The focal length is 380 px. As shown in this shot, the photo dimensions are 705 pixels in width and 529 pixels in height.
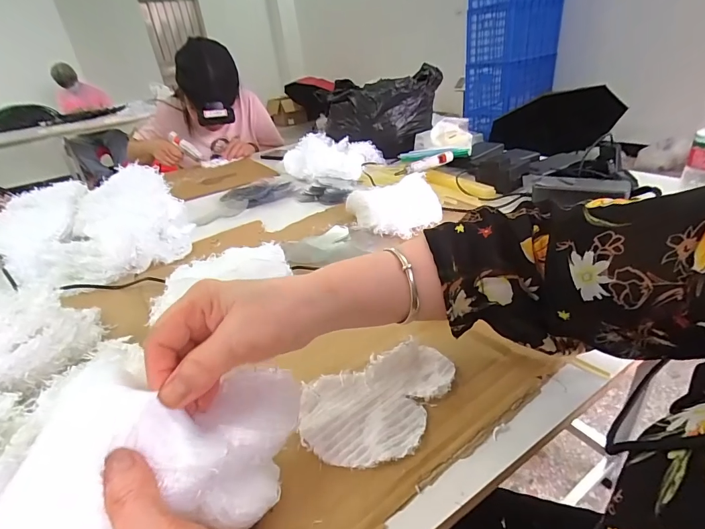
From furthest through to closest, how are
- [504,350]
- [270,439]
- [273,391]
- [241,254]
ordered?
[241,254] → [504,350] → [273,391] → [270,439]

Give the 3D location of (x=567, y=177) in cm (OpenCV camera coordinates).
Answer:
(35.6, -14.4, 62.9)

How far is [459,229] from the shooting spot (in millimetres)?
301

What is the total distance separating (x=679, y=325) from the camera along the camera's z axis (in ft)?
0.740

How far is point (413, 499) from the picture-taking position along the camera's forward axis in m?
0.261

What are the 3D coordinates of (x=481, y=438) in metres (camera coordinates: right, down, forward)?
(0.100, 0.134, 0.293)

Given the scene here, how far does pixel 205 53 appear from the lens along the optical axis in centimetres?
115.0

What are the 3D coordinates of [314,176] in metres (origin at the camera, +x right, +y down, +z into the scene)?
(-0.093, -0.216, 0.929)

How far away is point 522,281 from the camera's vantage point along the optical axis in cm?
28.9

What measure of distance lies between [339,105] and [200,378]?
0.968 meters

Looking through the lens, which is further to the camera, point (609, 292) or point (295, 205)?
point (295, 205)

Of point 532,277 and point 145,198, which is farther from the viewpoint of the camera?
point 145,198

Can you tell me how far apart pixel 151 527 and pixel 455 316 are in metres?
0.226

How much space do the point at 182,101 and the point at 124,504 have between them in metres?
1.487

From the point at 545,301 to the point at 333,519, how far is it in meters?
0.216

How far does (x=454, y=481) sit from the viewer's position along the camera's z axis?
0.269 meters

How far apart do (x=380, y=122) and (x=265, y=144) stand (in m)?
0.685

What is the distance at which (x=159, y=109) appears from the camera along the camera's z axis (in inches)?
55.37

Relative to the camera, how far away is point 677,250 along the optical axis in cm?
21.2

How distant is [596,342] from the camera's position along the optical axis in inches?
11.34

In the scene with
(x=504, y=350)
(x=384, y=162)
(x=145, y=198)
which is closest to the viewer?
(x=504, y=350)

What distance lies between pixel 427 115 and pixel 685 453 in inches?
38.49

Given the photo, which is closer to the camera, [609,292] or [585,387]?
[609,292]
